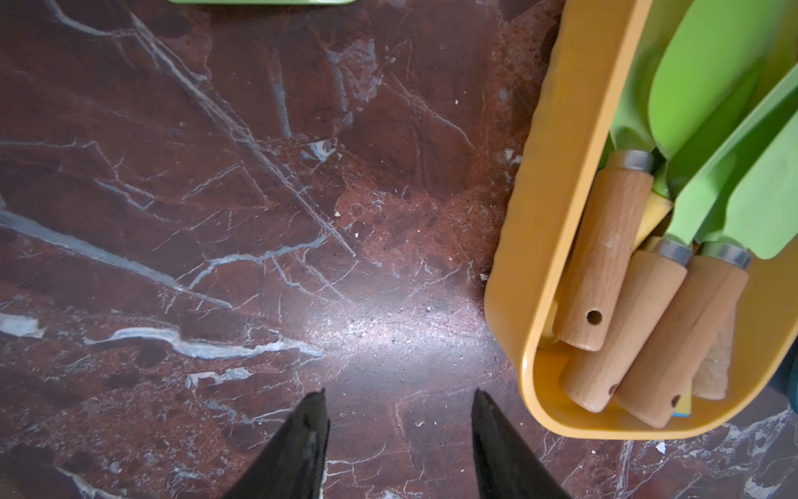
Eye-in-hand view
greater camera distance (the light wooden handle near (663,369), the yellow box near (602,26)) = the light wooden handle
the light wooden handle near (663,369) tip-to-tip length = 3.1 inches
